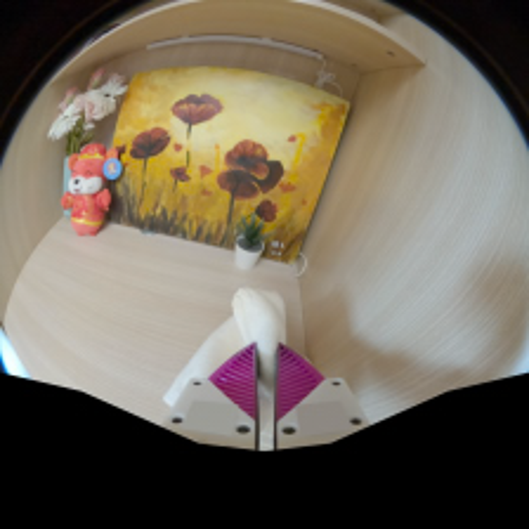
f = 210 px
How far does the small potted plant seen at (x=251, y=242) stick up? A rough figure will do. 0.09 meters.
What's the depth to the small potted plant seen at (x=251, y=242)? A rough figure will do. 0.42 meters.
